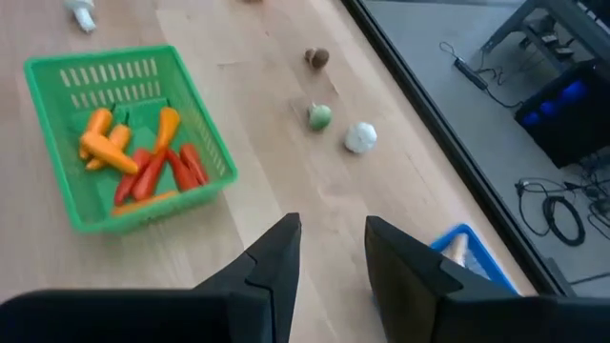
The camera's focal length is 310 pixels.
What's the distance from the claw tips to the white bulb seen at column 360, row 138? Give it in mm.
About 256 mm.
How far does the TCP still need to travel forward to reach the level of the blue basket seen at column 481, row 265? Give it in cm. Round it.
Something like 15 cm.
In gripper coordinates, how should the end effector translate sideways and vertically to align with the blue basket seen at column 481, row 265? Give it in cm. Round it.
Aligning the claw with the blue basket seen at column 481, row 265 in gripper coordinates takes 15 cm to the right and 13 cm down.
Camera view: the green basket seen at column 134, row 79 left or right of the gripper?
Left, no doubt.
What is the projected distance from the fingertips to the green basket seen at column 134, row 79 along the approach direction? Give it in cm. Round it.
Around 20 cm forward.
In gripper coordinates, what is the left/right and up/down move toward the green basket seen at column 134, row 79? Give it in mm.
Go 172 mm to the left and 37 mm up.
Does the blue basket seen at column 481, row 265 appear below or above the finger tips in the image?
In the image, the blue basket seen at column 481, row 265 is below the finger tips.
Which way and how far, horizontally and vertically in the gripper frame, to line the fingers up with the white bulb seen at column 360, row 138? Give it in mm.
Aligning the claw with the white bulb seen at column 360, row 138 in the tool frame takes 49 mm to the right and 31 mm down.
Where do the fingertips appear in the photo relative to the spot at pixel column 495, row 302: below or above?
The fingertips appear above the spot at pixel column 495, row 302 in the photo.
